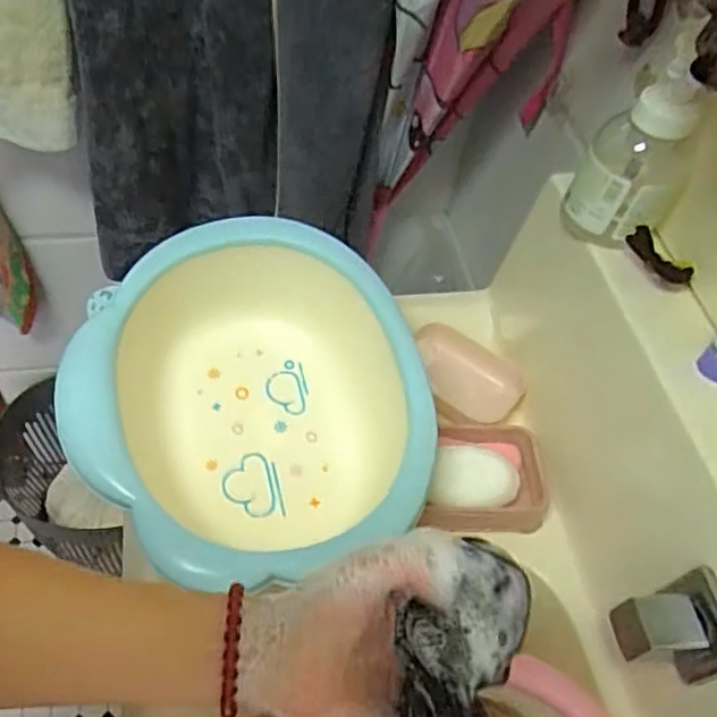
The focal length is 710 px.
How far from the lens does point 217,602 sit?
0.341 meters

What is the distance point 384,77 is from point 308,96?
0.085 metres

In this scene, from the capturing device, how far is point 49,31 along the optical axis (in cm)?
69.1

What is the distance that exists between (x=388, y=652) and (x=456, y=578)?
61mm

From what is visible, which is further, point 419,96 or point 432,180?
point 432,180

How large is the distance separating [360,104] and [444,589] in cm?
62.4

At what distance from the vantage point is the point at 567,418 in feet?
2.414

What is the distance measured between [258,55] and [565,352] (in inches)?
17.73

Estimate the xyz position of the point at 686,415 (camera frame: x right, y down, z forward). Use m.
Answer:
(0.219, 0.041, 0.521)

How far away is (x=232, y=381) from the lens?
0.648m

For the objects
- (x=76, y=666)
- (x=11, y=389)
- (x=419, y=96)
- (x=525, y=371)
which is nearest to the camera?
(x=76, y=666)

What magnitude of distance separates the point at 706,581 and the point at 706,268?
0.232m

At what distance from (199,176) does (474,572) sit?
2.383 feet

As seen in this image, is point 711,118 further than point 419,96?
No

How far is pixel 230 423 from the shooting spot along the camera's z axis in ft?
2.064

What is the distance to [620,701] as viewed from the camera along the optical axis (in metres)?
0.550

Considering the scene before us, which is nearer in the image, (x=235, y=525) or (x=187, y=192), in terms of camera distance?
(x=235, y=525)

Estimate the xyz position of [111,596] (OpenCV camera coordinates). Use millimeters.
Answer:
(-121, 117, 326)

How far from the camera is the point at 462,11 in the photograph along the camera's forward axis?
70.5 centimetres

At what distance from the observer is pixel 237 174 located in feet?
3.006

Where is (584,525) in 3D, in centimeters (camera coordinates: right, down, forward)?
(21.4, 16.4, 71.7)

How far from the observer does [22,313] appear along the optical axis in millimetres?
1036

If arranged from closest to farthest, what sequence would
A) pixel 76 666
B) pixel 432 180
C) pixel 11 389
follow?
pixel 76 666
pixel 432 180
pixel 11 389
